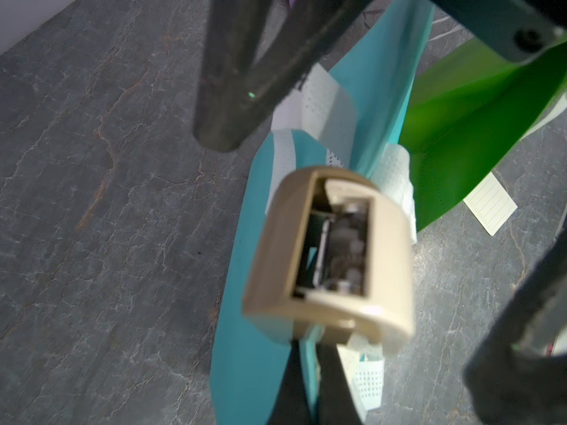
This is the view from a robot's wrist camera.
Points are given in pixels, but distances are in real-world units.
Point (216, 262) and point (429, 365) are 283 millimeters apart.
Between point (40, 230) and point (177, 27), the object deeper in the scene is point (177, 27).
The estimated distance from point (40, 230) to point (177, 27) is 275 millimeters.
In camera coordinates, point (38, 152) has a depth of 294 millimeters.
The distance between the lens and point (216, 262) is 289 millimeters.
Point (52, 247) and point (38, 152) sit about 100 millimeters from each other.
